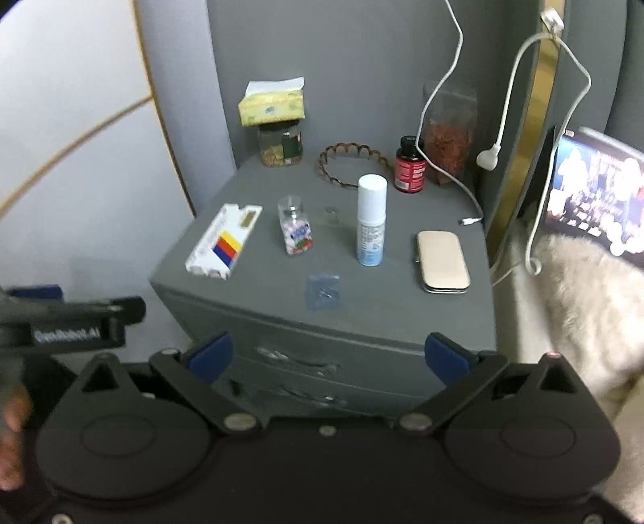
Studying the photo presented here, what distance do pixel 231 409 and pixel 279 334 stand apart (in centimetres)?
32.4

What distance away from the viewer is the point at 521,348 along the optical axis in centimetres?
32.4

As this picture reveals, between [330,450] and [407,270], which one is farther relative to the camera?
[407,270]

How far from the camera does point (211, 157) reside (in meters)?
0.659

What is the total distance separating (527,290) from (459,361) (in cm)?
37.0

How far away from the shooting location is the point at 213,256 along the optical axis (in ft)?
1.318

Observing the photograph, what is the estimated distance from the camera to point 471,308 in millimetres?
336

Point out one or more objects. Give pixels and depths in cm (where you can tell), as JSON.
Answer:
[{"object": "beige case", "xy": [442, 261], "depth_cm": 36.7}, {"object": "small candy jar", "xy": [296, 232], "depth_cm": 38.6}, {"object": "tablet", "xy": [596, 189]}, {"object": "blue packet", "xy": [324, 292], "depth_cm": 37.0}, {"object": "grey nightstand", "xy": [261, 294], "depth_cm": 37.1}, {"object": "white spray bottle", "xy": [370, 221], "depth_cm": 34.1}]

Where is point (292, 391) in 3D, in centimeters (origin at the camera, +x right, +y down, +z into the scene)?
(-7.0, 24.1, 55.8)

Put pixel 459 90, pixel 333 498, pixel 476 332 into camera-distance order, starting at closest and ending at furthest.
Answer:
pixel 333 498, pixel 476 332, pixel 459 90

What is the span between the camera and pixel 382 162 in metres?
0.573

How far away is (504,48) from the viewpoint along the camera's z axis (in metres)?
0.329

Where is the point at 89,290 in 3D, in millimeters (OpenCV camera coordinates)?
(-417, 37, 403)

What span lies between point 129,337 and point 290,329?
0.400m

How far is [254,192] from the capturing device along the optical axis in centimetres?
52.7

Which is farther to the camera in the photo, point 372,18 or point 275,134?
point 275,134

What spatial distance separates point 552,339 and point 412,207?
300 mm

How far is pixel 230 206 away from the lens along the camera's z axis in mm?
481
